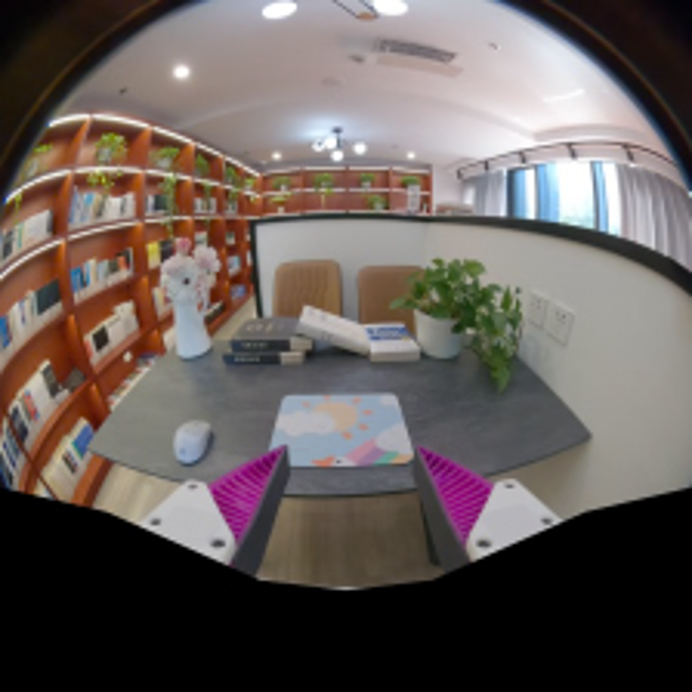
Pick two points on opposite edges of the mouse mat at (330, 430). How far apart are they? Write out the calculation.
True size ≈ 25.9 cm
Opposite edges: (272, 433), (405, 428)
Size in pixels = √((405 − 272)² + (433 − 428)²) = 133 px
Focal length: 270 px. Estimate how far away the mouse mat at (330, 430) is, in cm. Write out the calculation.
Distance from the camera = focal length × true size ÷ size in pixels = 270 × 25.9 ÷ 133 = 52.6 cm
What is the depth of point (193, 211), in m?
2.181
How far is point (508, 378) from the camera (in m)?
0.585
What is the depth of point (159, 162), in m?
1.414
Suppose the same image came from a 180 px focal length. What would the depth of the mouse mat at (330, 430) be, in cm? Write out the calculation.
Distance from the camera = focal length × true size ÷ size in pixels = 180 × 25.9 ÷ 133 = 35.1 cm
